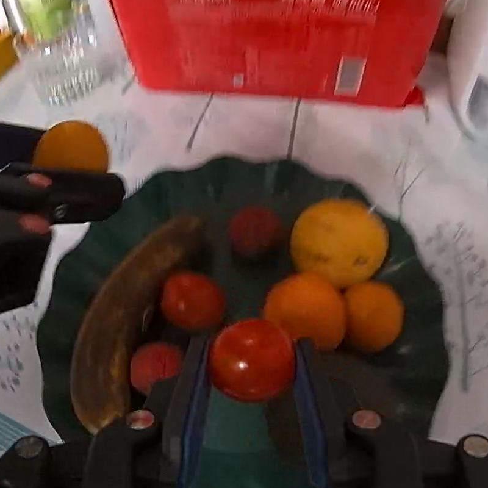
Q: Which vertical edge of the picture, left or right, is furthest from the small yellow fruit at (x=339, y=240)?
A: Left.
Q: Between the small yellow fruit at (x=339, y=240) and the shiny red tomato at (x=251, y=358), which has the larger pixel column number, counting from the image's left edge: the shiny red tomato at (x=251, y=358) or the small yellow fruit at (x=339, y=240)?
A: The small yellow fruit.
Q: If you could just squeeze the shiny red tomato at (x=251, y=358) through an opening, would the small yellow fruit at (x=339, y=240) make it through that same opening?
A: No.
Q: If told to leave out the narrower object, which of the small yellow fruit at (x=339, y=240) or the shiny red tomato at (x=251, y=358) would you keep?
A: The small yellow fruit.
